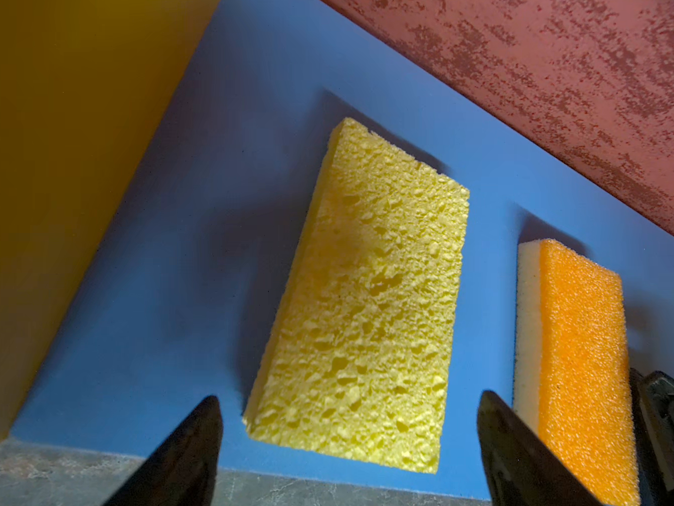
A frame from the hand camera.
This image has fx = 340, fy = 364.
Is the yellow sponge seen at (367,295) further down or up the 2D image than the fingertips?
The yellow sponge seen at (367,295) is further up in the 2D image.
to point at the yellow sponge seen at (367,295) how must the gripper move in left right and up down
Go 0.7 centimeters right and 0.1 centimeters up.
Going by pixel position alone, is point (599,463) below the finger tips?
Yes.
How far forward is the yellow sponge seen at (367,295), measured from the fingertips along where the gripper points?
4.6 centimeters forward.
